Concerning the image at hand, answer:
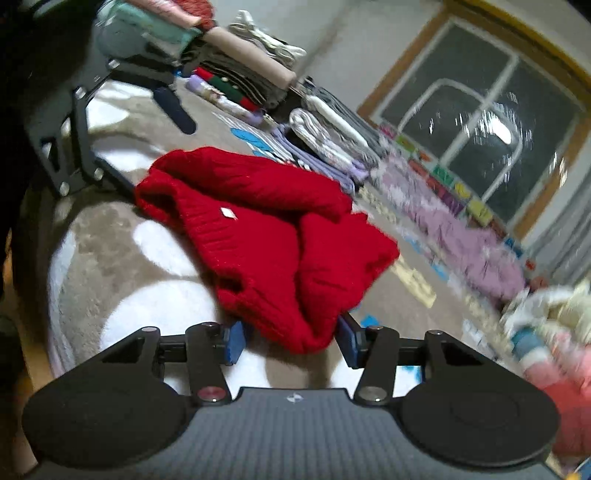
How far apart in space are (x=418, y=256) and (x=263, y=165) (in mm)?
549

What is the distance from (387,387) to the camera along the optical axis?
0.191 ft

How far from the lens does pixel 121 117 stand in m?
0.236

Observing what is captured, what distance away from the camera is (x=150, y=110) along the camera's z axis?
0.297 m

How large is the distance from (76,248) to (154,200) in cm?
6.5

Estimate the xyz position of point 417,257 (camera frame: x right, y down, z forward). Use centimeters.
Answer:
(31.2, 2.0, 63.4)

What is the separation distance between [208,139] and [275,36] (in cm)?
200.7

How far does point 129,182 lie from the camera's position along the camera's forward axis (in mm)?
166

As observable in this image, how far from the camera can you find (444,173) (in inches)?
62.43

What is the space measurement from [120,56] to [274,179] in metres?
0.169

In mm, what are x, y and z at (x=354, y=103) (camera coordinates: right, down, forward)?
(487, -1146, 1913)

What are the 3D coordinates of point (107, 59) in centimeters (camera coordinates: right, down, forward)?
(-14.0, -14.3, 13.4)

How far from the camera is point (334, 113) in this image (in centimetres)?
61.6

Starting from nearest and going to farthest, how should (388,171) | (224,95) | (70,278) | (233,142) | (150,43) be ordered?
(70,278)
(150,43)
(233,142)
(224,95)
(388,171)

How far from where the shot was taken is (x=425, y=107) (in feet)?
5.320

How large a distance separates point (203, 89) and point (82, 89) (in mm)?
506

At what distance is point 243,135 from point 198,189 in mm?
317

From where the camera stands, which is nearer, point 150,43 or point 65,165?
point 65,165

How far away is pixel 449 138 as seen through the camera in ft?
5.106

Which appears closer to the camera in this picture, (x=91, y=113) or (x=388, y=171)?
(x=91, y=113)

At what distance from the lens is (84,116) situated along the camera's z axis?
0.127m

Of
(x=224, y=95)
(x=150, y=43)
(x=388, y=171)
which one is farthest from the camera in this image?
(x=388, y=171)

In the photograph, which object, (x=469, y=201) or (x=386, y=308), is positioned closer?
(x=386, y=308)
